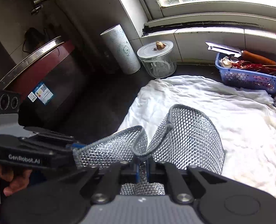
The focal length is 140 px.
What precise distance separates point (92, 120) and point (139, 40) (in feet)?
0.97

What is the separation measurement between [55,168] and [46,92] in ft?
1.16

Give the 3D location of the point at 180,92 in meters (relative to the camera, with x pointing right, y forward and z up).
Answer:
(0.098, 0.318, 0.046)

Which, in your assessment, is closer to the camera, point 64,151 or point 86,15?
point 64,151

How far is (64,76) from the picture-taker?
422mm

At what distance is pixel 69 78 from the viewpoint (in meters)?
0.44

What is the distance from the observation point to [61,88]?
41.8 centimetres

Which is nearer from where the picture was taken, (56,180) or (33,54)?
(56,180)

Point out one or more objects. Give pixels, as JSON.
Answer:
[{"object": "floppy mesh scrubber", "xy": [180, 137]}]

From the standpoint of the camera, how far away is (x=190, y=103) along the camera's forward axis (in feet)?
0.94

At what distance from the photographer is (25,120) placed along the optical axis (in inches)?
13.76

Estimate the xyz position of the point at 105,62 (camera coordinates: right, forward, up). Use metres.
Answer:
(-0.131, 0.540, 0.196)

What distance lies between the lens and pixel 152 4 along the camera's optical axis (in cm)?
38.5

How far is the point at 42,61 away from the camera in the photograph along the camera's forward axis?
1.136ft

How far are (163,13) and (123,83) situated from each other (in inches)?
11.11

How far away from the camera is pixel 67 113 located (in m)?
0.46

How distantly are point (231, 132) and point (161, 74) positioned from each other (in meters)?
0.24

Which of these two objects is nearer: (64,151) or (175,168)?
(175,168)
